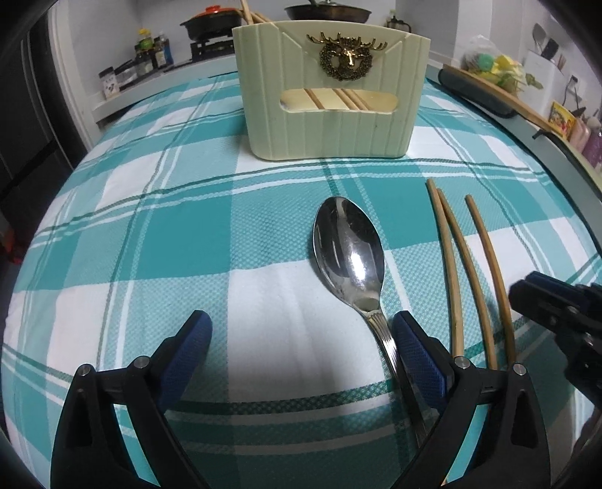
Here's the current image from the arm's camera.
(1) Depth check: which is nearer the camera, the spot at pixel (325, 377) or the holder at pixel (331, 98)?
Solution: spot at pixel (325, 377)
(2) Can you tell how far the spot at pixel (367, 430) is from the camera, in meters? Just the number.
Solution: 0.079
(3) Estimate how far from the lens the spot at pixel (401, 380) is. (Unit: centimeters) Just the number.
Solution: 9.1
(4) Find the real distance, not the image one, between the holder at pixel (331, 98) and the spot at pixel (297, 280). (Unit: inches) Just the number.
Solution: 5.6
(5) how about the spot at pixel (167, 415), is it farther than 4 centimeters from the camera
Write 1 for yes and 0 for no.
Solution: 1
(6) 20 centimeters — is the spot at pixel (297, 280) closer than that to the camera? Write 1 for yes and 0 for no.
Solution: 1
